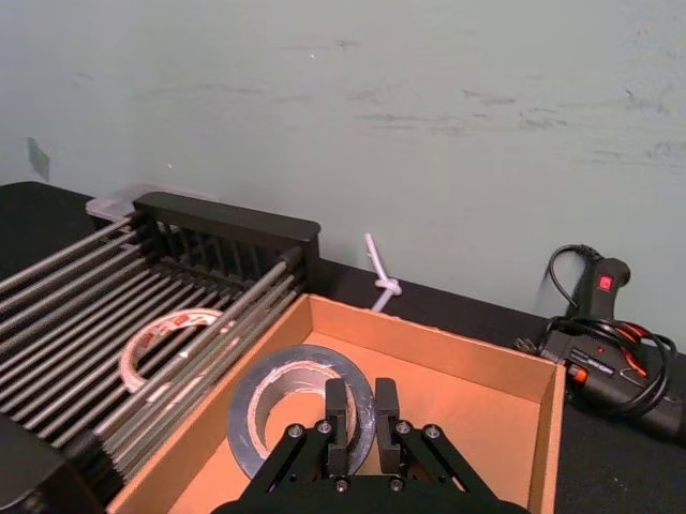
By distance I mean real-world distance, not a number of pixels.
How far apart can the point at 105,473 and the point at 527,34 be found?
0.37 meters

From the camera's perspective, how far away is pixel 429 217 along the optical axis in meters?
0.40

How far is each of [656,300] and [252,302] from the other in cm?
31.2

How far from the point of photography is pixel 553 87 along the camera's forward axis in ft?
0.96

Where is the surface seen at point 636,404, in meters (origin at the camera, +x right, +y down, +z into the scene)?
(0.181, 0.088, 0.260)

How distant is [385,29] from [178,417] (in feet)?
1.04

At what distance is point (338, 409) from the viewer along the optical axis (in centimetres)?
16.5

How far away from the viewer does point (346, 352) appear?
1.148 feet

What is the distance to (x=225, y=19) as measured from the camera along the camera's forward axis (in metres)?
0.40

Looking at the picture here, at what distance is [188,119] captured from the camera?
0.49 meters

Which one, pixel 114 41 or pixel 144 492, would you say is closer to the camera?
pixel 144 492

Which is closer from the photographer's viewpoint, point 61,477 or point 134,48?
point 61,477

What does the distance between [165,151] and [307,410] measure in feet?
1.32

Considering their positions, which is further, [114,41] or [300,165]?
[114,41]

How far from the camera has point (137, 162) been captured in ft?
1.92

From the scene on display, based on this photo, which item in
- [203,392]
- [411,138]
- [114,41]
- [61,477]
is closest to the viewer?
[61,477]

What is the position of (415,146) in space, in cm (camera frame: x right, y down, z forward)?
(6.1, -10.2, 36.7)

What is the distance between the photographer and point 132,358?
1.067 feet

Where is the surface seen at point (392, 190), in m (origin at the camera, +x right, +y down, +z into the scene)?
(0.045, -0.069, 0.400)

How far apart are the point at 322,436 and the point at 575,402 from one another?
0.22 m

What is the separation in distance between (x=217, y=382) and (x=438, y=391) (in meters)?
0.16

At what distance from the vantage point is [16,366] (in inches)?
13.69

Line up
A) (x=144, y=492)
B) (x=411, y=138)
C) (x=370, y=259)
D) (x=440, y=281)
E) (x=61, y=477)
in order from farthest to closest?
(x=370, y=259), (x=440, y=281), (x=411, y=138), (x=144, y=492), (x=61, y=477)
